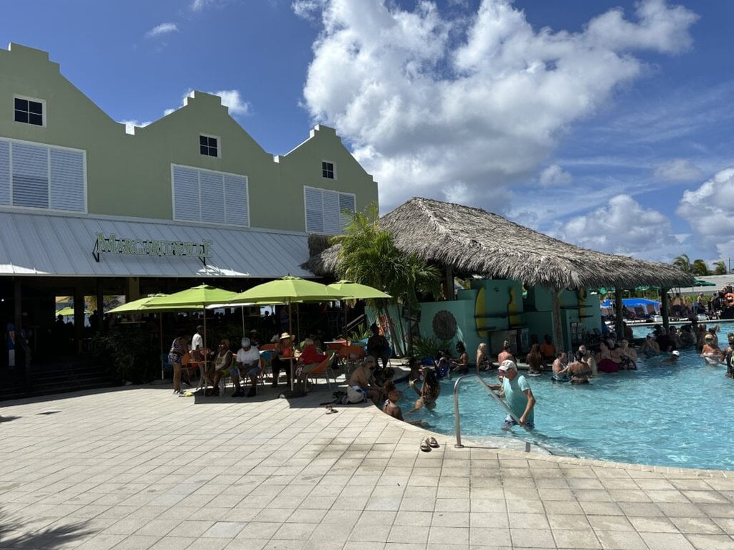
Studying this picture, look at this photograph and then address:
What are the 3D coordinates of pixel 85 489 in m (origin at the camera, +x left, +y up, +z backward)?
(3.06, -2.34, -5.24)

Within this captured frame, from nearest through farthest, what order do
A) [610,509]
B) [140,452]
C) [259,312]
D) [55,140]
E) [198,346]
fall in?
1. [610,509]
2. [140,452]
3. [198,346]
4. [55,140]
5. [259,312]

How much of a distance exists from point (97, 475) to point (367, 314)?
517 inches

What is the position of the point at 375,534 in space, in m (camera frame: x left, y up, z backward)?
(-0.07, -2.03, -3.77)

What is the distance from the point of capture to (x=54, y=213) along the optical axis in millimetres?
14766

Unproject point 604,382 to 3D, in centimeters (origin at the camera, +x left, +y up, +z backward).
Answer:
(-616, -279, -1246)

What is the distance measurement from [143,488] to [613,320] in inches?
1051

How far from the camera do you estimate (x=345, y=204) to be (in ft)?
76.0

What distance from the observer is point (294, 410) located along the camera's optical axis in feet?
28.8

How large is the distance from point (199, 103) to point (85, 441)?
1466 cm

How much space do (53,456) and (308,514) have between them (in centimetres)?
454

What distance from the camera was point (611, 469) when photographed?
482cm

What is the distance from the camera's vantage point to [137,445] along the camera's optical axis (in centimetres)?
702

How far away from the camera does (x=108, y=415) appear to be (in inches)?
368

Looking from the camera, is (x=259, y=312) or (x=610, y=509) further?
(x=259, y=312)

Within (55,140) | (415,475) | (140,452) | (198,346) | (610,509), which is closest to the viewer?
(610,509)

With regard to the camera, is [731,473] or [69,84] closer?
[731,473]

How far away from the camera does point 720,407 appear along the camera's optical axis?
9.84m

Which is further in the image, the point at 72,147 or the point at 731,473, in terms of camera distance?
the point at 72,147

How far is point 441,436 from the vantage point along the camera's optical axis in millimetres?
6492

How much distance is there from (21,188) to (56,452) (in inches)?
419

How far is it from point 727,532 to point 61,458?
7.41 metres

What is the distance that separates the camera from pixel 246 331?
51.9 feet
